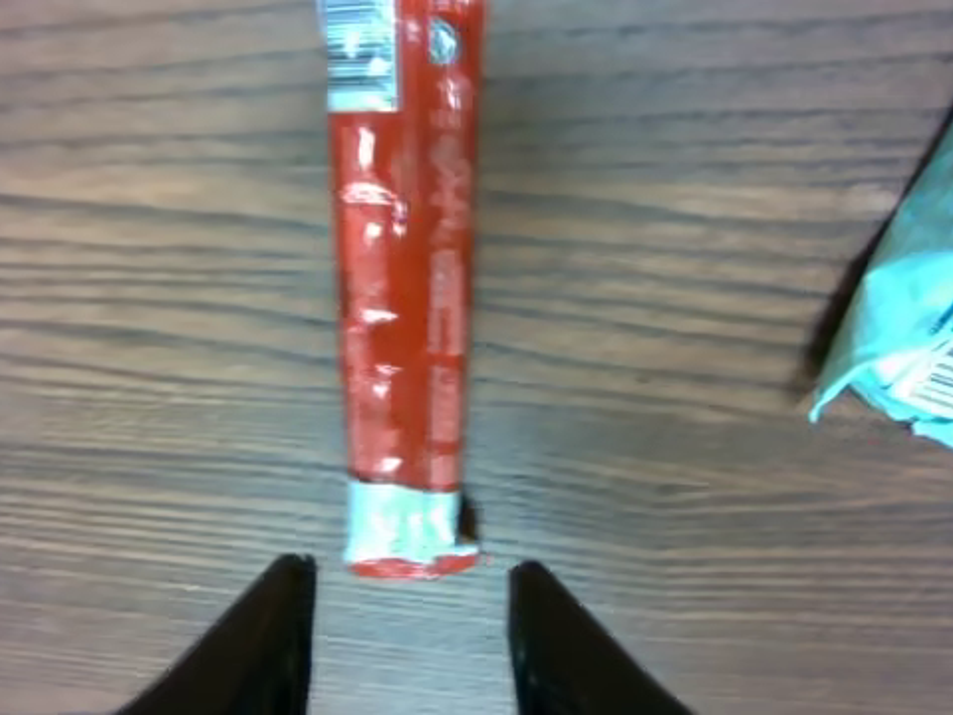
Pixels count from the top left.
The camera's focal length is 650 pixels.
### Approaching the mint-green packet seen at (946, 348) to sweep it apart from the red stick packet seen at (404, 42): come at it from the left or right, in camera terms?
left

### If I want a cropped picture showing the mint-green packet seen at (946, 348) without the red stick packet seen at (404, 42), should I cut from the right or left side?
left

